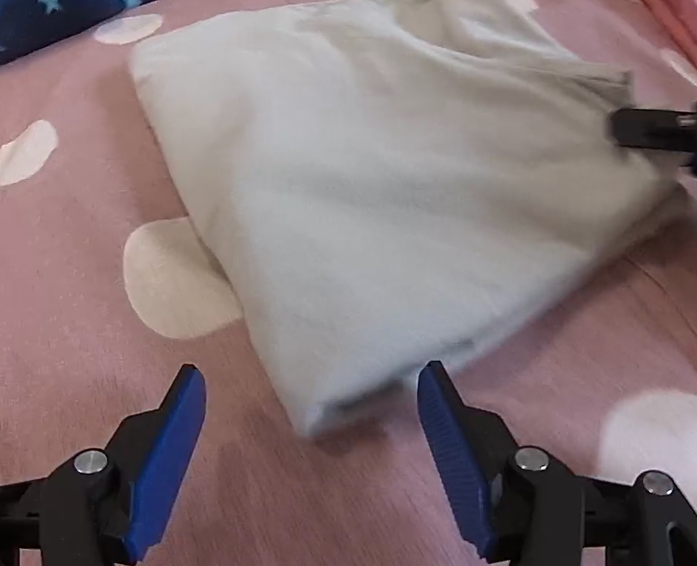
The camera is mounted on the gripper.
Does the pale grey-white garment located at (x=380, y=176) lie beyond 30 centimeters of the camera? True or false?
false

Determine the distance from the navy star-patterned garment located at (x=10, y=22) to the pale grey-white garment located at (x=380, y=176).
41.3 centimeters

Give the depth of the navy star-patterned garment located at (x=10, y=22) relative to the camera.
29.0 centimeters

